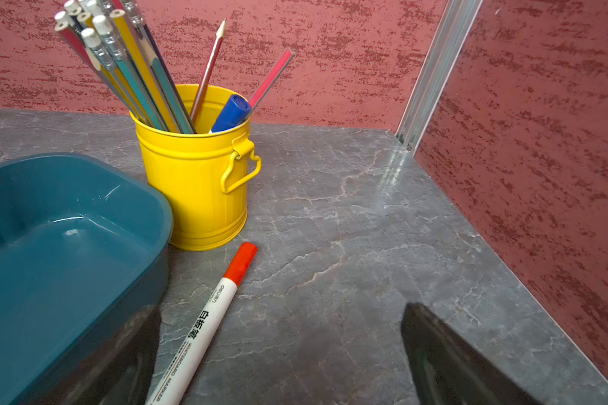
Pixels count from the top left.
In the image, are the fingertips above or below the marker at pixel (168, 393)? In the image, the fingertips are above the marker at pixel (168, 393).
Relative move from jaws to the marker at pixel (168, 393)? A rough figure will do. About 6 centimetres left, 8 centimetres down and 2 centimetres forward.
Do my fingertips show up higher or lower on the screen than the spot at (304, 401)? The fingertips are higher in the image.
